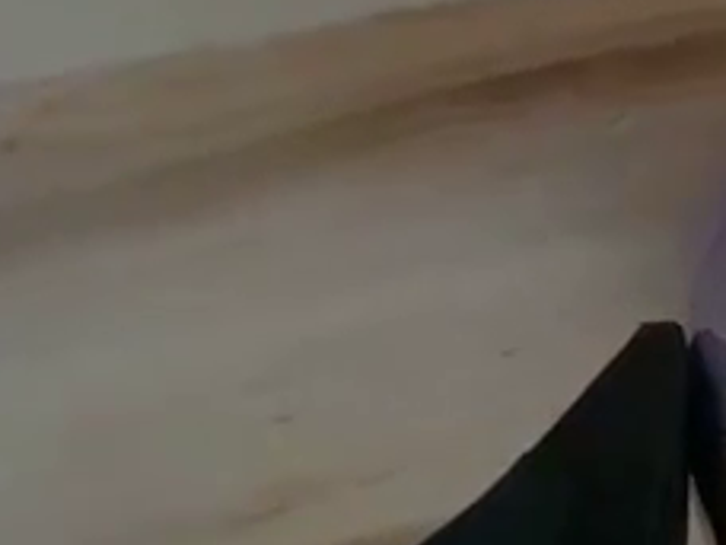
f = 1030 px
(1) Tell me if the point at (x=421, y=243) is beyond 10 centimeters from the camera.
Solution: yes
(2) What's the depth to the point at (x=195, y=180)? Use a full sentence.
Solution: From the lens, the point at (x=195, y=180) is about 18.2 centimeters away.
(3) what depth is the point at (x=683, y=278) at
Use a full sentence.
Solution: The camera is separated from the point at (x=683, y=278) by 18.4 centimeters.
(4) Less than 11 centimeters from the camera: is that where the point at (x=498, y=1) is?
Solution: no
(5) How far off is the point at (x=195, y=1) from the point at (x=195, y=180)? Use a full sentence.
Solution: A straight line from the point at (x=195, y=180) to the point at (x=195, y=1) would be 2.9 centimeters long.
